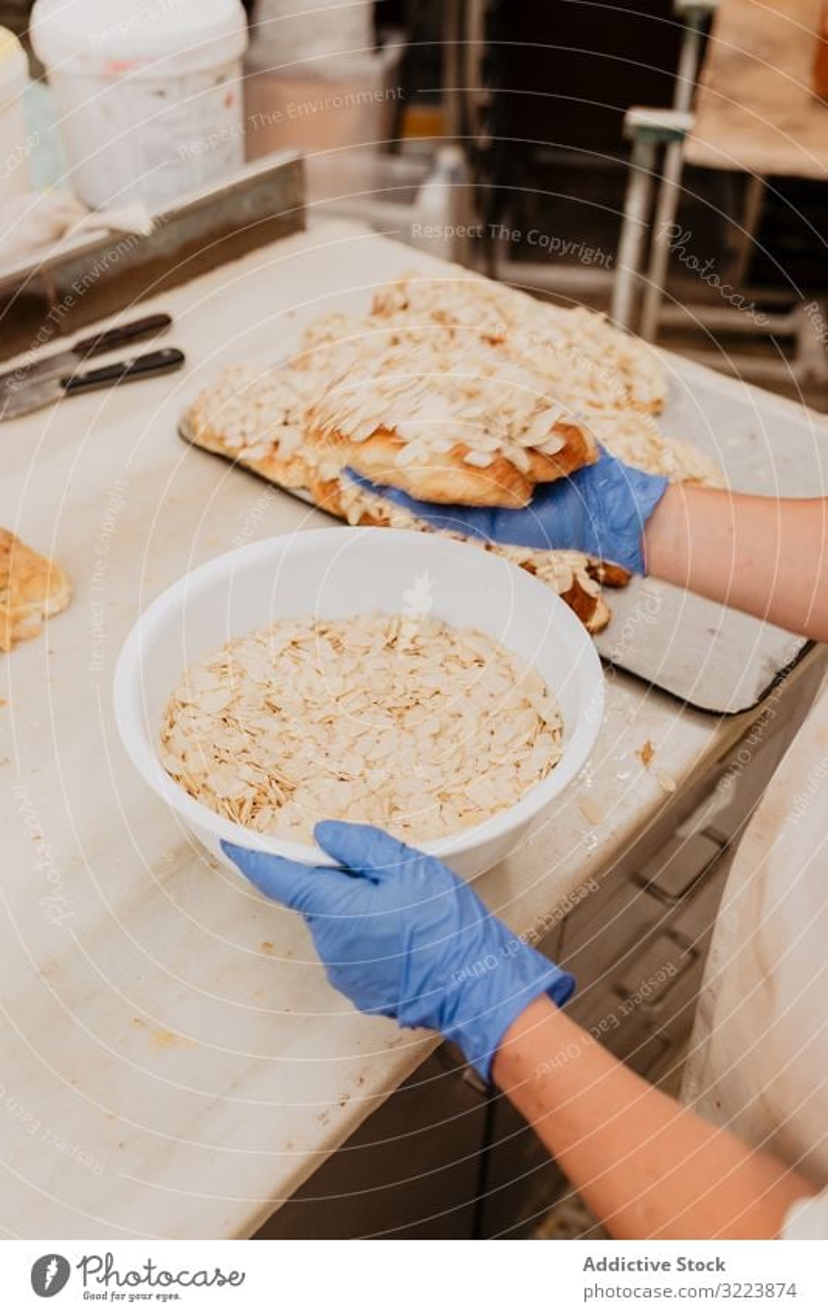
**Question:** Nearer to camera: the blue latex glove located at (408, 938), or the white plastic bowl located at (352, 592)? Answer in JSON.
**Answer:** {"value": "blue latex glove"}

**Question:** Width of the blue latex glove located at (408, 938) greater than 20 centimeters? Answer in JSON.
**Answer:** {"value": false}

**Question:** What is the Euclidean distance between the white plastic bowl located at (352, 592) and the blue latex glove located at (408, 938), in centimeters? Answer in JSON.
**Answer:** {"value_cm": 26.1}

